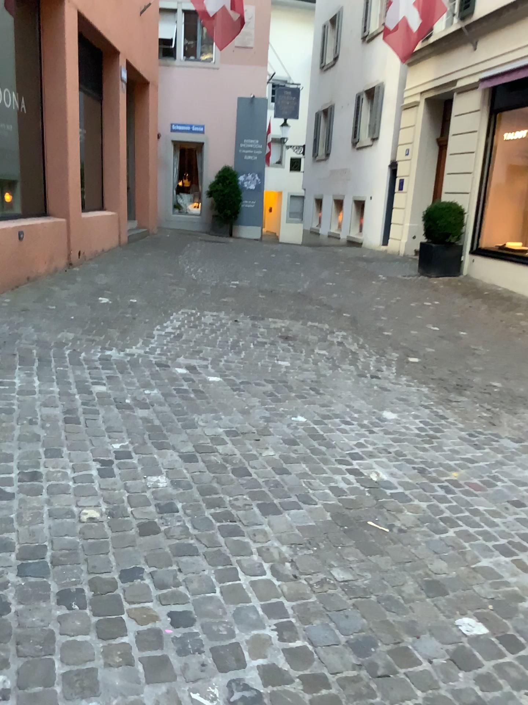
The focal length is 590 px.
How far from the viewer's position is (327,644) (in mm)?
1714

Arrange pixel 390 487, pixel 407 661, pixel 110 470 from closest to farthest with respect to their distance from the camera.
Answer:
pixel 407 661
pixel 110 470
pixel 390 487

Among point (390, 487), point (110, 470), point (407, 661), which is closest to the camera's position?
point (407, 661)

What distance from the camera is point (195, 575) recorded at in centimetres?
193

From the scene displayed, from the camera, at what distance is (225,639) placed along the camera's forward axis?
1672mm

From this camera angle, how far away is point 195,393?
365cm

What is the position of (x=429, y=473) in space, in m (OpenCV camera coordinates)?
(0.86, 0.67, 3.03)

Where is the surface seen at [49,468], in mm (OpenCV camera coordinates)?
(-894, 516, 2453)

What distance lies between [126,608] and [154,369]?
7.82ft

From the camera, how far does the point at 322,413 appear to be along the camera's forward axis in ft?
12.0

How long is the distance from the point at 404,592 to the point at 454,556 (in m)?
0.38

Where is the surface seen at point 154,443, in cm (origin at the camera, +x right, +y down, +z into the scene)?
(-53, 48, 286)

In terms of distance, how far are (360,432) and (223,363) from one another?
1.32 m

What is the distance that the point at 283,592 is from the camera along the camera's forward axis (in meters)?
1.92

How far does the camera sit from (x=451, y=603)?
200 centimetres

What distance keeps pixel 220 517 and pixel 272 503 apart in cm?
27

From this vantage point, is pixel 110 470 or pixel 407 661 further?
pixel 110 470

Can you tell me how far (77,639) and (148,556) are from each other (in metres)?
0.43

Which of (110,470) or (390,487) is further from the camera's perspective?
(390,487)

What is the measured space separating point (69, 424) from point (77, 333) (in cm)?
179

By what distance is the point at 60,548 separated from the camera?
1.95m

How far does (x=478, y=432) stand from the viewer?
374 centimetres
